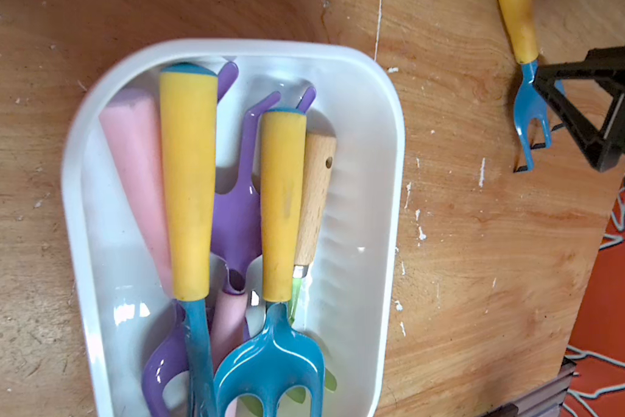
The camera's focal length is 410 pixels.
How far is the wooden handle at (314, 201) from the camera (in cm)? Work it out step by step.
True size ≈ 7.8 cm
Endpoints: (308, 265), (321, 134)
Size in pixels = sqrt((321 - 308)^2 + (265 - 134)^2) = 132 px
Depth = focal length * true size / size in pixels = 410 * 7.8 / 132 = 24.2 cm
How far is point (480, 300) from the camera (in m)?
0.460
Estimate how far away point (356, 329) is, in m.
0.283
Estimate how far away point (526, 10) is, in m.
0.330
